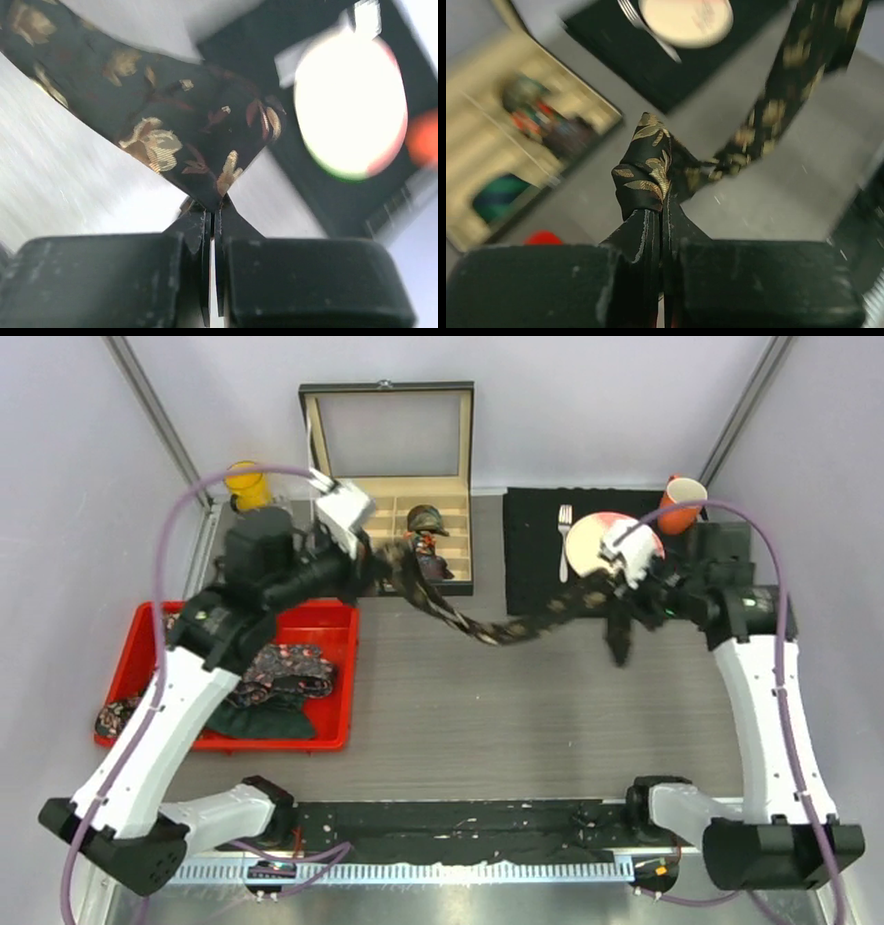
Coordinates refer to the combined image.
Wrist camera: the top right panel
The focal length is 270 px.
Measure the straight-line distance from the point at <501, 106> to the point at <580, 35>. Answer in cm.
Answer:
25.0 cm
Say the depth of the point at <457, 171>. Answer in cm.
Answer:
50.1 cm
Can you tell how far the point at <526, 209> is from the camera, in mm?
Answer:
473 mm
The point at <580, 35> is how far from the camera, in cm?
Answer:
63.8 cm
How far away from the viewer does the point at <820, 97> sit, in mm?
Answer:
608 mm
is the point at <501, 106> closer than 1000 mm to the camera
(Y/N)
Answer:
Y
